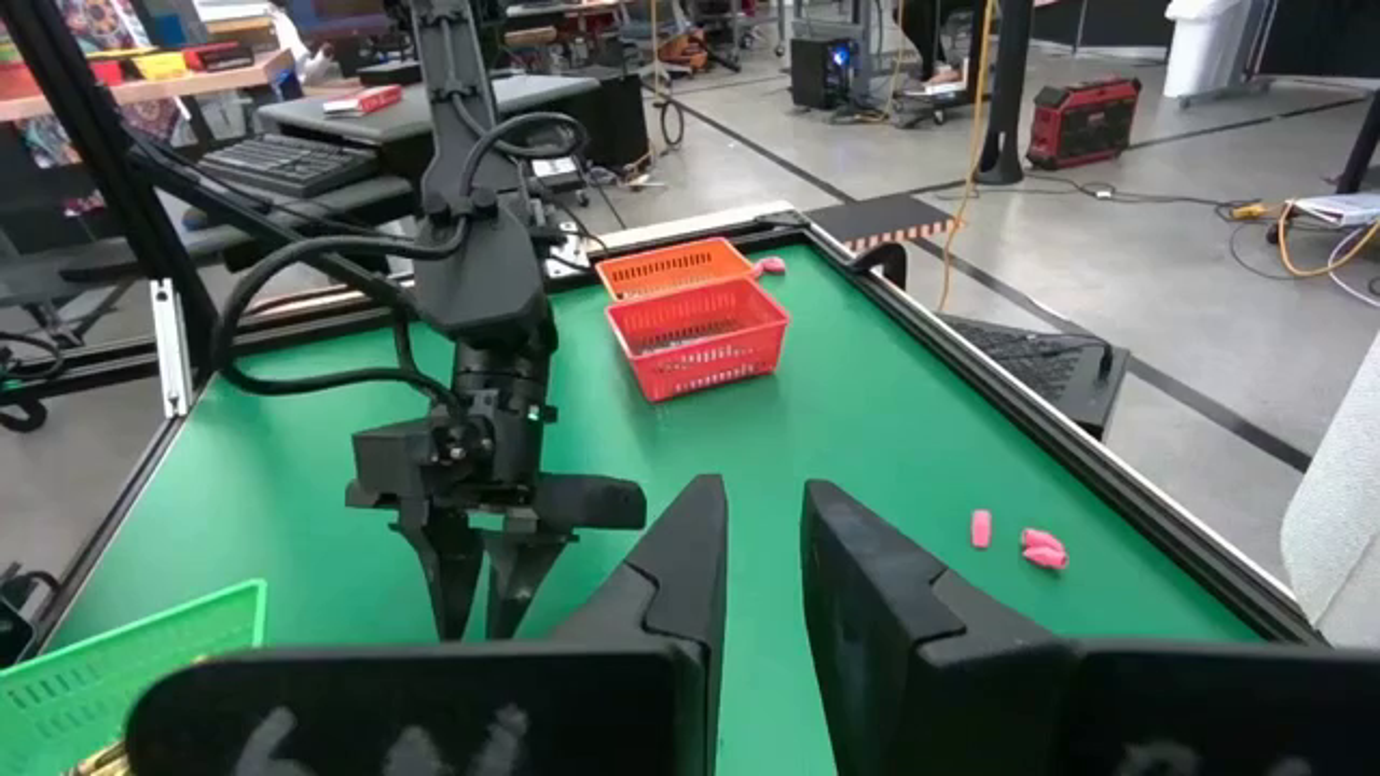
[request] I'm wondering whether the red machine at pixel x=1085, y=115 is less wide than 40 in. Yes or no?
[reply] Yes
